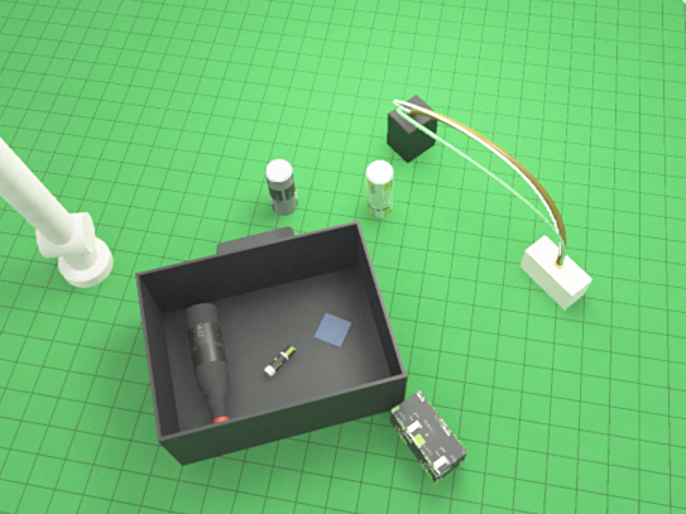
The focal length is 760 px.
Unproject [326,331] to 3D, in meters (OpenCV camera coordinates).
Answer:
(-0.031, 0.140, 1.438)

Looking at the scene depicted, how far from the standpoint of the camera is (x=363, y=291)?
1477 mm

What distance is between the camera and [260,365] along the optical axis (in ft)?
4.642

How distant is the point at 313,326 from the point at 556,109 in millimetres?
729

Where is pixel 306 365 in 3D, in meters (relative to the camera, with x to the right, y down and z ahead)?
(-0.067, 0.200, 1.412)

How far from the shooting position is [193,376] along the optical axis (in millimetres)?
1409

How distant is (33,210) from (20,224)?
0.373m

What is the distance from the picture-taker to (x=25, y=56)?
1791 mm

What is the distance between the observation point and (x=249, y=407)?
1.379 m

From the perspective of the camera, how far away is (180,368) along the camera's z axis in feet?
4.652

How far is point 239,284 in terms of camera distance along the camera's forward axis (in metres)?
1.446

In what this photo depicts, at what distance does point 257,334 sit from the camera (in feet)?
4.737

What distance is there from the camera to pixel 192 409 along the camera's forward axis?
138.1 cm

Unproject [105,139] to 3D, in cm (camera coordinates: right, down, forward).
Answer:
(-51.8, -25.7, 167.0)
